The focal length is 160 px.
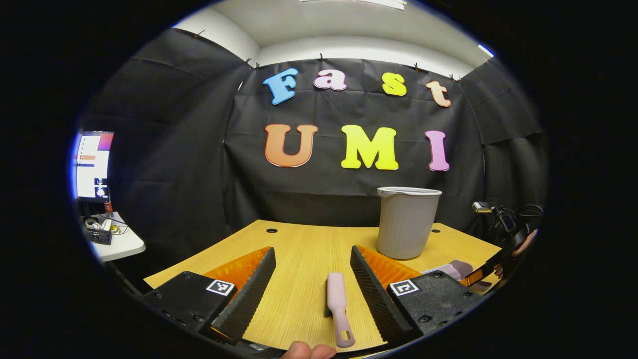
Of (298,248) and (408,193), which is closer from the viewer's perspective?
(408,193)

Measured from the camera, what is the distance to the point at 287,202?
0.851 m

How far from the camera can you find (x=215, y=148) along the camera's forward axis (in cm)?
77.4

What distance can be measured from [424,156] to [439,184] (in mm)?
226

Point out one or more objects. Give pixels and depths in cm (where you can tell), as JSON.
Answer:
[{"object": "monitor", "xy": [92, 164]}, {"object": "dustpan", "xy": [456, 269]}, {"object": "wooden desktop", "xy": [299, 249], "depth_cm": 45.2}, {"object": "pale pink small broom", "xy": [338, 306]}, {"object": "bin", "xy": [407, 222], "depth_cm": 35.6}, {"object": "small white side table", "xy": [117, 242]}]

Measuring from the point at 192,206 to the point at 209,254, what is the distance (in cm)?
44.1

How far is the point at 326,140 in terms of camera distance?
867mm

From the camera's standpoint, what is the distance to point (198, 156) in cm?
65.4

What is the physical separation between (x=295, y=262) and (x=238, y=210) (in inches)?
24.67

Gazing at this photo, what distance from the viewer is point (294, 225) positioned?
28.31 inches

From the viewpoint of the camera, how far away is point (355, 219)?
826mm

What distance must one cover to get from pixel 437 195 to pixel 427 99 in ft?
3.169

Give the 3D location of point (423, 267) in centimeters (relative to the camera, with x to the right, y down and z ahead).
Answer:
(28.8, 26.9, 29.8)

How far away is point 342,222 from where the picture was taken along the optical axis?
83.3 centimetres

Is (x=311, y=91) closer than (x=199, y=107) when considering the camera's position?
No

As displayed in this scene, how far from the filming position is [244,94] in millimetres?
881

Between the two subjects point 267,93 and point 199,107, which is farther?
point 267,93

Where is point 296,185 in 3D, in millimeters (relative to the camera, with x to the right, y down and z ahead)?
(-116, 25, 847)
